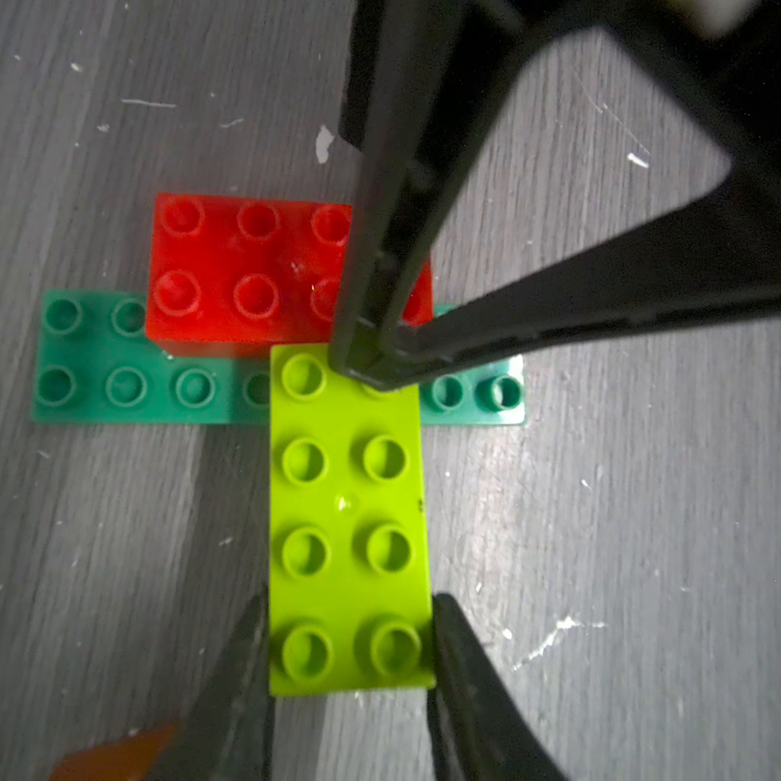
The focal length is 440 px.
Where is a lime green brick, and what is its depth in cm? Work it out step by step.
Position in the image: (349, 548)
Opposite edges: (270, 521), (425, 515)
Span in pixels = sqrt((425 - 270)^2 + (521 - 515)^2) = 155 px
Actual span: about 3.0 cm
Distance from the camera = focal length * actual span / span in pixels = 440 * 3.0 / 155 = 8.5 cm
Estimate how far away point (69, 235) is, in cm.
13.0
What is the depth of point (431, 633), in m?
0.08
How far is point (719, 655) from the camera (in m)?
0.14
